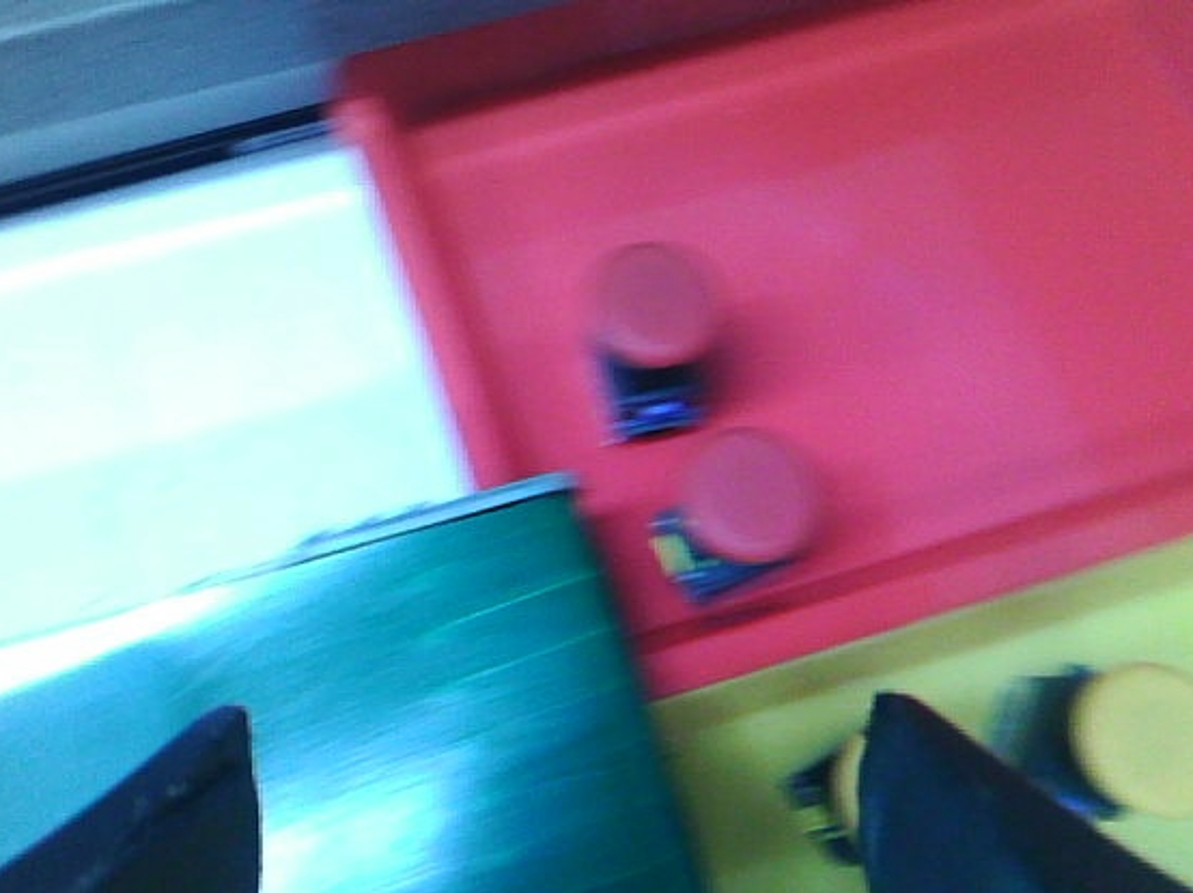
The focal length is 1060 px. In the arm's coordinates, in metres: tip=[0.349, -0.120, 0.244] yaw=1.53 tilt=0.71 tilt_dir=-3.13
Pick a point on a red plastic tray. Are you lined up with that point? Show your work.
Red plastic tray: pixel (965, 209)
Where the gripper would land, going straight down: (608, 835)
Error right in the image ~ 0.136 m
Error up in the image ~ 0.220 m
Image right, in the arm's axes = (cos(yaw), sin(yaw)) = (cos(1.53), sin(1.53)) = (0.041, 0.999)
Image up, in the arm's axes = (-sin(yaw), cos(yaw)) = (-0.999, 0.041)
Move = error right * image right + error up * image up = 0.136 * (0.041, 0.999) + 0.220 * (-0.999, 0.041) = (-0.214, 0.145) m
Goal = tip + move = (0.349, -0.120) + (-0.214, 0.145) = (0.135, 0.025) m
Distance to move = sqrt((-0.214)**2 + 0.145**2) = 0.258 m
Lined up (within 0.02 m)? 0.258 >= 0.02, so no
